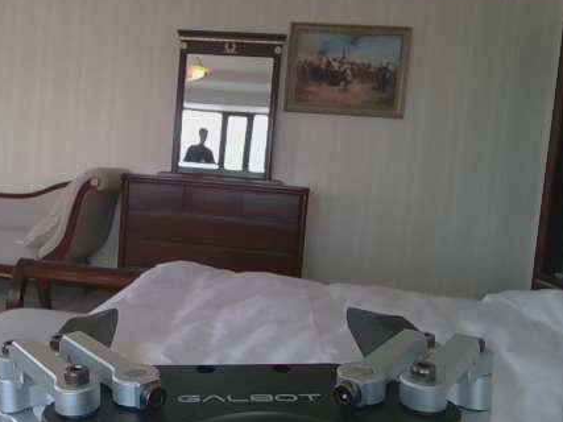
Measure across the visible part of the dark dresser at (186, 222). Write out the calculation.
True size ≈ 112.2 cm
Opposite edges: (120, 219), (303, 228)
Size in the image = √((303 − 120)² + (228 − 219)²) = 183 px
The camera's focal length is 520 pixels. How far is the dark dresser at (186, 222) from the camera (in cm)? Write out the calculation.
Depth = focal length × true size ÷ size in the image = 520 × 112.2 ÷ 183 = 318.8 cm
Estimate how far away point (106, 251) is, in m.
3.607
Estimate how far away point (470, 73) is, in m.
3.396
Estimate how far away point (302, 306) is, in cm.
128.9
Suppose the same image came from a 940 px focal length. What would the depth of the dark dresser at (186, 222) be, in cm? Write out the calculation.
Depth = focal length × true size ÷ size in the image = 940 × 112.2 ÷ 183 = 576.3 cm
